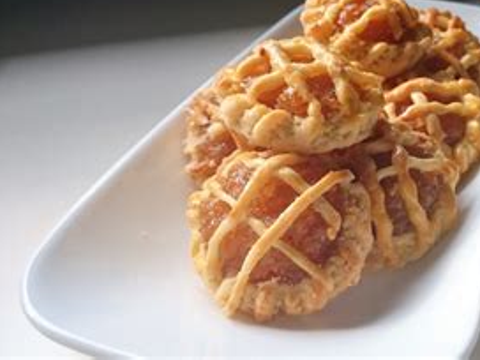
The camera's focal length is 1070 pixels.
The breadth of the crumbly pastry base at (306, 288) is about six centimetres.
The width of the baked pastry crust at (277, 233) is six centimetres.
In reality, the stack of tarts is thirteen centimetres wide.
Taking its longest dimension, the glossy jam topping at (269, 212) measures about five centimetres.
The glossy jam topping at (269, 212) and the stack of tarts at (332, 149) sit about three centimetres from each other.
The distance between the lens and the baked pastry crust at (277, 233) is thirty-six centimetres.
